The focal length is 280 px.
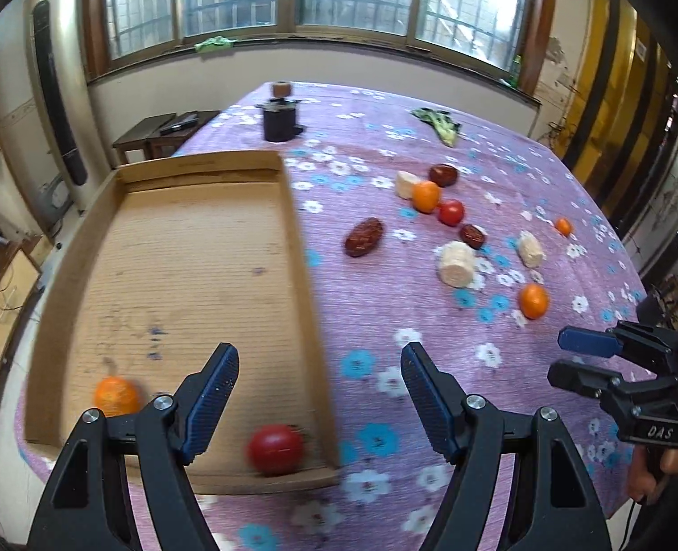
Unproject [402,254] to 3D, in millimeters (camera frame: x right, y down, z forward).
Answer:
(60, -20, 255)

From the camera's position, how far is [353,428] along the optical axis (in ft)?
0.512

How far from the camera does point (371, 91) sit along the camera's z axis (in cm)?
62.5

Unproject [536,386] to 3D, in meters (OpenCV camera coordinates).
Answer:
(0.175, 0.096, 0.180)

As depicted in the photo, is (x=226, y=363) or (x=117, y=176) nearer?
(x=226, y=363)

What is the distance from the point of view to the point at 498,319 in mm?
220

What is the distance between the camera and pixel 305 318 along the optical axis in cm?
18.3

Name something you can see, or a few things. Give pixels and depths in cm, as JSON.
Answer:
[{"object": "shallow cardboard tray", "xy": [177, 267], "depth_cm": 20.2}, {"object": "counter", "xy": [378, 339], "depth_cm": 19.8}, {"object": "red tomato", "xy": [275, 449], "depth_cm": 11.6}, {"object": "tangerine", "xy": [117, 397], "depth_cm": 10.8}]

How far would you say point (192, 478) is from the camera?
0.346ft

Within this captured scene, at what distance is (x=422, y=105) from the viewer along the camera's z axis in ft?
1.983

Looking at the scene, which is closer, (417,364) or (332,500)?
(417,364)

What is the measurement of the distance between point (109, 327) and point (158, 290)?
53mm

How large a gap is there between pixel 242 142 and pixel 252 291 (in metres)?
0.275

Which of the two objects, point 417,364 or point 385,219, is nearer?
point 417,364

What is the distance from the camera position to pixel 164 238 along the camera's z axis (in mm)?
220

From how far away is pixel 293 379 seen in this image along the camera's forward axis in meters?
0.170

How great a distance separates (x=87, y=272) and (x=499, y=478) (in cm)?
38.0

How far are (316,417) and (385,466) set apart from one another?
0.181 ft
